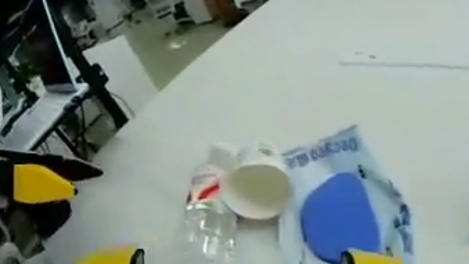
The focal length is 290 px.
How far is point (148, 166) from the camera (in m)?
0.496
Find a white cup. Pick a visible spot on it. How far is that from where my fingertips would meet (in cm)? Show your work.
Where the fingertips would meet: at (264, 245), depth: about 12.8 cm
White cup: at (255, 188), depth: about 29.5 cm
Ahead = object depth - fingertip depth = 29.5 - 12.8 = 16.7 cm
Right of the fingertips: about 0.5 cm
Down from the fingertips: about 0.9 cm
Total distance = sqrt(ahead^2 + right^2 + down^2) = sqrt(16.7^2 + 0.5^2 + 0.9^2) = 16.7 cm
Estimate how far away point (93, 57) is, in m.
1.965
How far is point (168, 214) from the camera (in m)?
0.384
